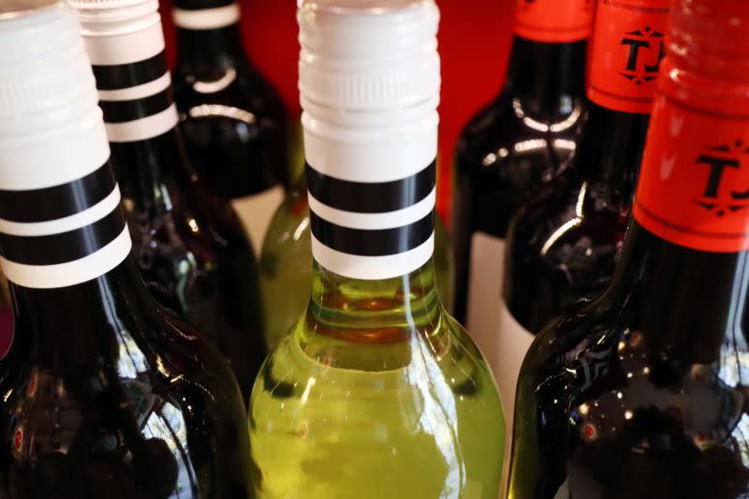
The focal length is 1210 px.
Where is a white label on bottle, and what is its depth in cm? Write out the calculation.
Position in the image: (486, 294)
Edge pixels: (486, 234), (495, 374)
Apparent span = sqrt((495 - 486)^2 + (374 - 234)^2) = 140 px
Actual span ≈ 5.0 cm
Distance from the camera = focal length * actual span / apparent span = 1210 * 5.0 / 140 = 43.2 cm
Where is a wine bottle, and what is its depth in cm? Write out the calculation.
Position in the image: (299, 264)
Edge pixels: (259, 266), (450, 255)
Apparent span = sqrt((450 - 259)^2 + (266 - 255)^2) = 191 px
Actual span ≈ 6.5 cm
Distance from the camera = focal length * actual span / apparent span = 1210 * 6.5 / 191 = 41.2 cm
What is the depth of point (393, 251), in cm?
28.7
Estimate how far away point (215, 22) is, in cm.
44.4
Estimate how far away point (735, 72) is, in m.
0.254
